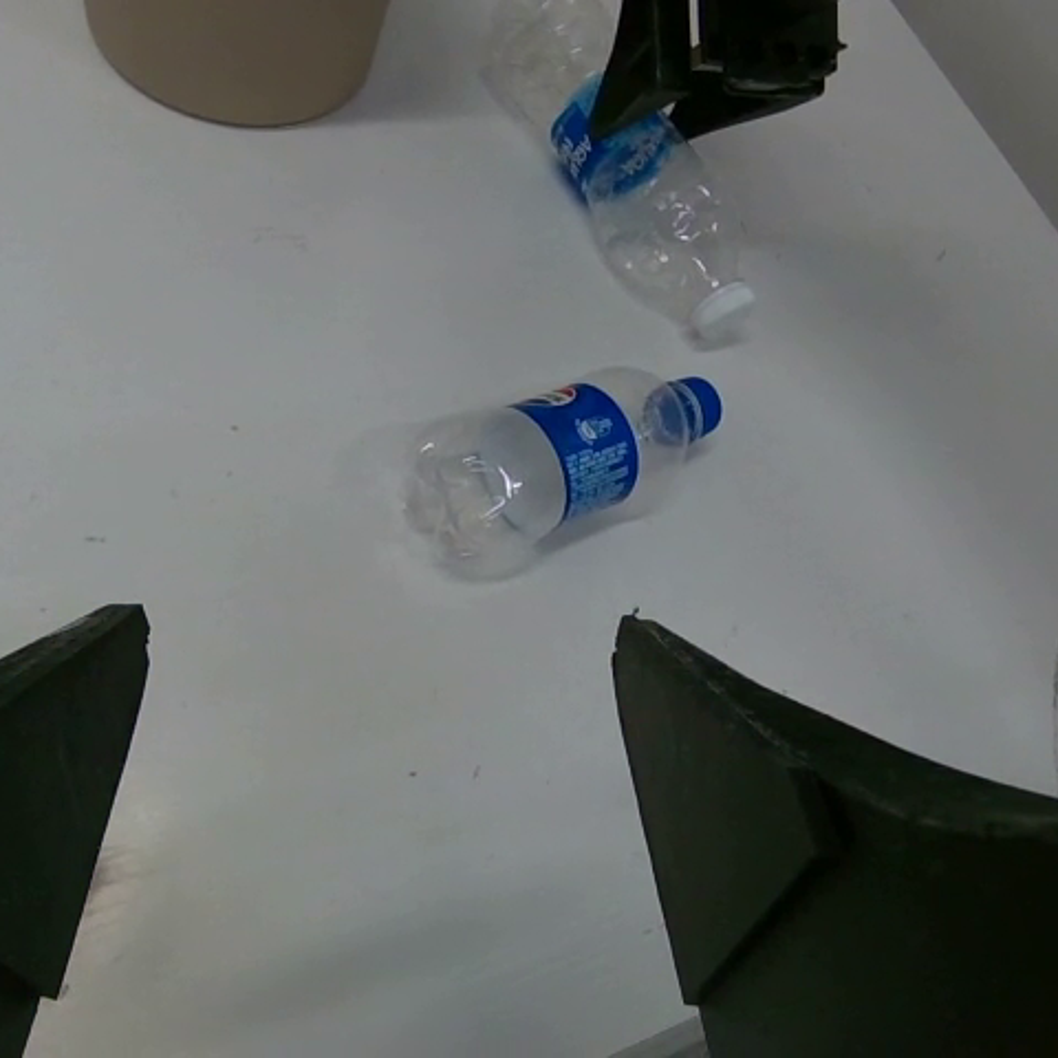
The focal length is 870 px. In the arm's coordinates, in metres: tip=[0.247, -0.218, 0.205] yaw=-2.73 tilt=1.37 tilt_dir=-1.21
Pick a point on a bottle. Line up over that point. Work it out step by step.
Bottle: pixel (594, 450)
Where the gripper would land: (252, 818)
Error right in the image ~ 0.119 m
Error up in the image ~ 0.143 m
Image right, in the arm's axes = (cos(yaw), sin(yaw)) = (cos(-2.73), sin(-2.73)) = (-0.916, -0.400)
Image up, in the arm's axes = (-sin(yaw), cos(yaw)) = (0.400, -0.916)
Move = error right * image right + error up * image up = 0.119 * (-0.916, -0.400) + 0.143 * (0.400, -0.916) = (-0.052, -0.179) m
Target = tip + move = (0.247, -0.218) + (-0.052, -0.179) = (0.195, -0.397) m
Length of the move = sqrt((-0.052)**2 + (-0.179)**2) = 0.186 m
Lined up already (within 0.02 m)? 0.186 >= 0.02, so no
